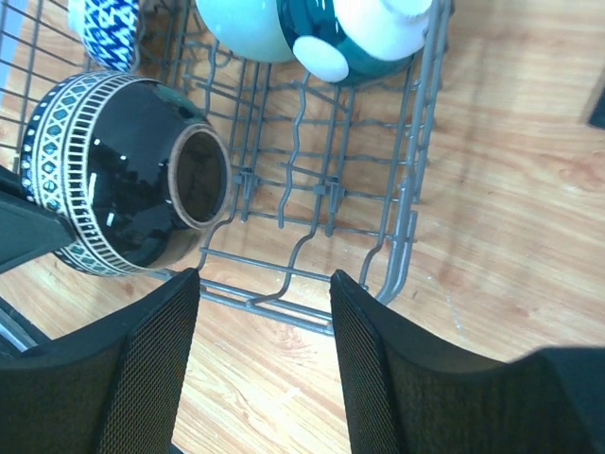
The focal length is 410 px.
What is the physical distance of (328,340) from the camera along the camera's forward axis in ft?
1.122

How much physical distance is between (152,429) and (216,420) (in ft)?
1.059

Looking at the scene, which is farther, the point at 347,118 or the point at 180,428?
the point at 180,428

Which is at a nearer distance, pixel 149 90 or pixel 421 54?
pixel 149 90

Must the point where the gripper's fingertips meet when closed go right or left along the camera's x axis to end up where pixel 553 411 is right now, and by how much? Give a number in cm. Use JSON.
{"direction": "right", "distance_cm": 3.5}

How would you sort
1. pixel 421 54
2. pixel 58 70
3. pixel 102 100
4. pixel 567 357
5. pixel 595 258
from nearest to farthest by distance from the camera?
pixel 567 357 < pixel 102 100 < pixel 595 258 < pixel 421 54 < pixel 58 70

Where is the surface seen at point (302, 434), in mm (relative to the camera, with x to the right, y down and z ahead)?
(0, 177, 347)

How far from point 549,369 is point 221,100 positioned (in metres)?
0.404

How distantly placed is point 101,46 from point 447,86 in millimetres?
308

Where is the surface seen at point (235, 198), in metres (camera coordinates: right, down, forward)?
(-0.064, -0.027, 0.384)

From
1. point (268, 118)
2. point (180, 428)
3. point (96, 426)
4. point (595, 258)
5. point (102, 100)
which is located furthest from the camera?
point (180, 428)

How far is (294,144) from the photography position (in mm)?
364

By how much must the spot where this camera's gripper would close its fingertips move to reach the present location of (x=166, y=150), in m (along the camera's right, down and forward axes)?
(-0.047, -0.053, 0.033)

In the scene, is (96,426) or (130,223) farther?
(130,223)

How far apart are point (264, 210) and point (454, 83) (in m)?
0.187

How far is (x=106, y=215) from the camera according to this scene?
0.173m

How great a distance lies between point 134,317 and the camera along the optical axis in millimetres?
94

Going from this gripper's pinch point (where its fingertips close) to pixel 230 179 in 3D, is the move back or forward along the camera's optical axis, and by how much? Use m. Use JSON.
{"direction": "forward", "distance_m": 0.075}

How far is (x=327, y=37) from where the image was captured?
0.251 meters

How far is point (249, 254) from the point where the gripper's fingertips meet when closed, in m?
0.232

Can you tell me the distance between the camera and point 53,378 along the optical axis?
2.05 inches

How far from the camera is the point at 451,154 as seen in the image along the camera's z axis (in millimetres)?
311

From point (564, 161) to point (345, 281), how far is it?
230 mm

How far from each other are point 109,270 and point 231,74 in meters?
0.268

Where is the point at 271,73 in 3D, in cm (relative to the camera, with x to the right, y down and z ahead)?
(-2.9, -14.3, 37.7)

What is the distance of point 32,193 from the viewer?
17.2 centimetres

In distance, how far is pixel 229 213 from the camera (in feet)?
1.275
